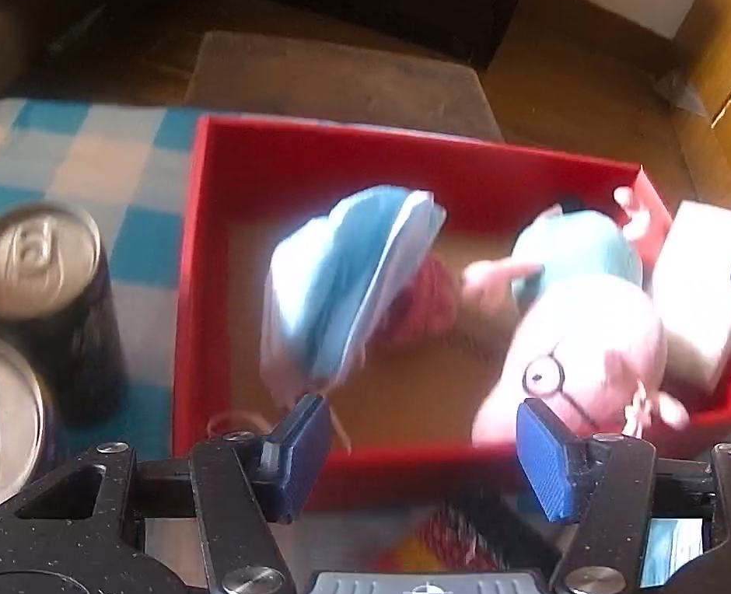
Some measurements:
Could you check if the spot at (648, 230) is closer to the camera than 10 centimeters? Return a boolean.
False
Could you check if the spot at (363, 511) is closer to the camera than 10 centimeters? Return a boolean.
False
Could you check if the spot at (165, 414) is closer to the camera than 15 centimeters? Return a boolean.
False
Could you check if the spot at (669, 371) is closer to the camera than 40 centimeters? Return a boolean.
True
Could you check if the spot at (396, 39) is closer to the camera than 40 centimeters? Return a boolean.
False
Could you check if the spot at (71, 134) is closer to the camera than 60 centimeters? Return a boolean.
True
